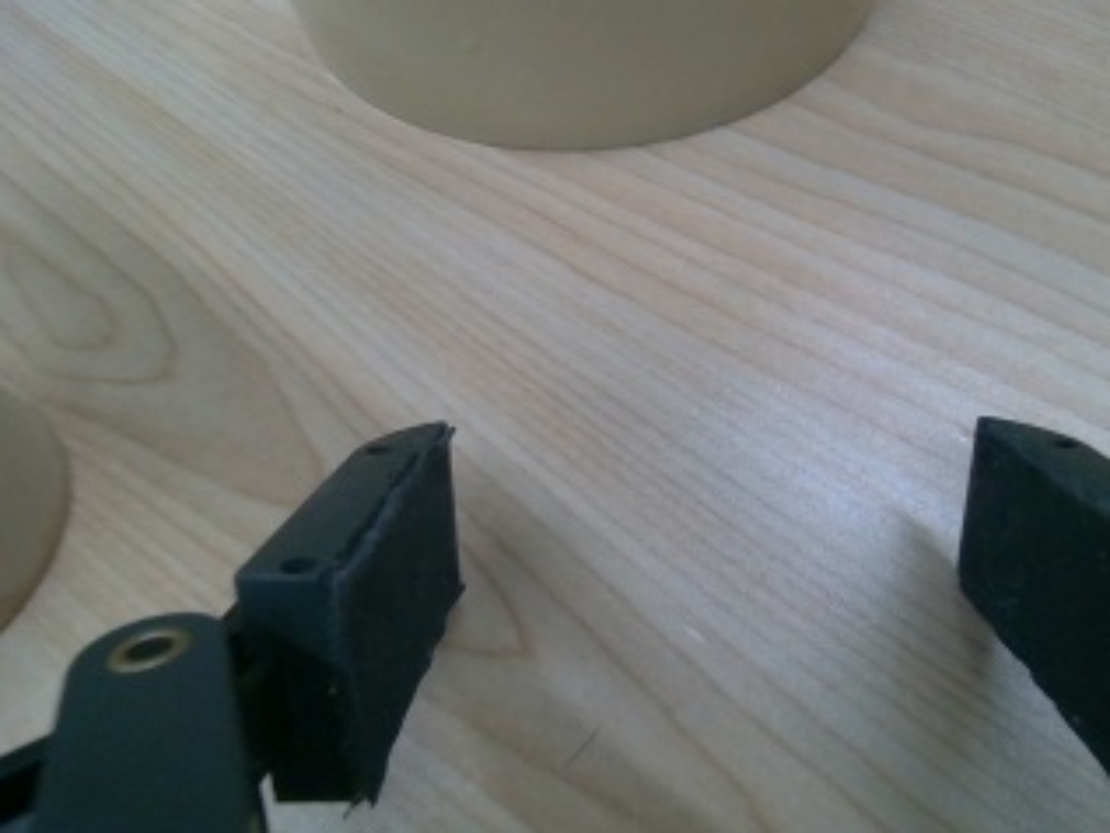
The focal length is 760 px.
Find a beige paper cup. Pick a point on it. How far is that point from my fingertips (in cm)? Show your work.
Where the fingertips would meet: at (702, 471), depth: about 11.2 cm
Beige paper cup: at (523, 71), depth: about 12.9 cm
Ahead = object depth - fingertip depth = 12.9 - 11.2 = 1.7 cm
Right of the fingertips: about -2.9 cm
Down from the fingertips: about -6.7 cm
Total distance = sqrt(ahead^2 + right^2 + down^2) = sqrt(1.7^2 + (-2.9)^2 + (-6.7)^2) = 7.5 cm
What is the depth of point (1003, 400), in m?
0.118
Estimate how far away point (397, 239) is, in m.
0.135
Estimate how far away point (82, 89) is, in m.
0.156
